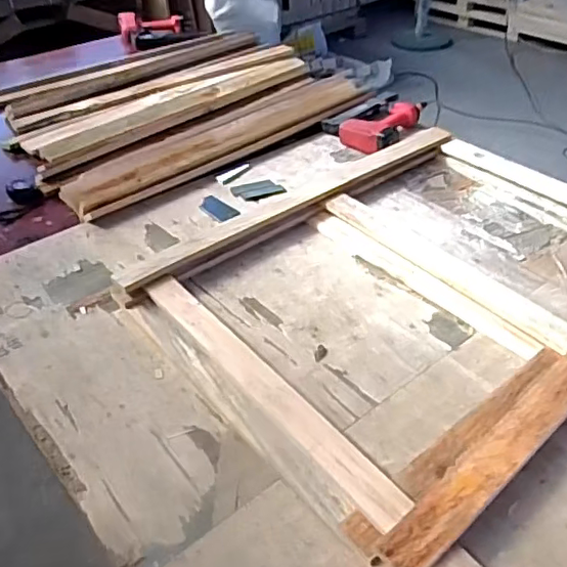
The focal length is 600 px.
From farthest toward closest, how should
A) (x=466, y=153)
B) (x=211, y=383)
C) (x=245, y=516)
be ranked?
(x=466, y=153) → (x=211, y=383) → (x=245, y=516)

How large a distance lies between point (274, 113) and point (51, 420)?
1089 millimetres

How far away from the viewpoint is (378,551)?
0.730 meters

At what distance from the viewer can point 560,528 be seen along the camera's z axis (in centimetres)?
80.9

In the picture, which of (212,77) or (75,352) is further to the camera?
(212,77)

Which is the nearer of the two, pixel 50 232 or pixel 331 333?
pixel 331 333

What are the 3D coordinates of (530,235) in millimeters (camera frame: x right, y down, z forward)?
(562, -108, 1360)

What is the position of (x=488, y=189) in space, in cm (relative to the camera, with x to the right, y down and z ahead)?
(51.6, -23.5, 150.4)

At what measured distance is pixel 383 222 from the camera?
1.340 m

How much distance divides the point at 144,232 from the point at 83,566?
0.765m

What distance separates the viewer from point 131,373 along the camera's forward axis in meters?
1.037

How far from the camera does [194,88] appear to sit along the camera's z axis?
75.57 inches

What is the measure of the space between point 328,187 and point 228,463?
2.392ft

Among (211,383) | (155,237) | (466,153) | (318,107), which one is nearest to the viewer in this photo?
(211,383)

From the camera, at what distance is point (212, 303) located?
116.5cm

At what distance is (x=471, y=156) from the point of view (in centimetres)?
158.1

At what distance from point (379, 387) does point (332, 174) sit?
615 millimetres

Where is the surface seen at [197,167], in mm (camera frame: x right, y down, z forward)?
(-221, -297, 1528)

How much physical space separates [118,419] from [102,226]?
0.549m

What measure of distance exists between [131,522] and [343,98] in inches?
54.80

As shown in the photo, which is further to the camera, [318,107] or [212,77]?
[212,77]

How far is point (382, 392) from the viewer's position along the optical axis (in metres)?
0.996

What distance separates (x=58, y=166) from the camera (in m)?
1.545
